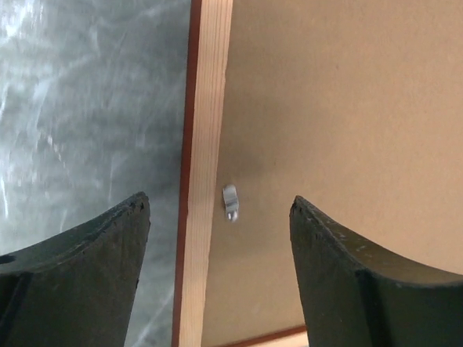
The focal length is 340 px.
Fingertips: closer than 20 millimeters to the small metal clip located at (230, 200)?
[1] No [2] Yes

1

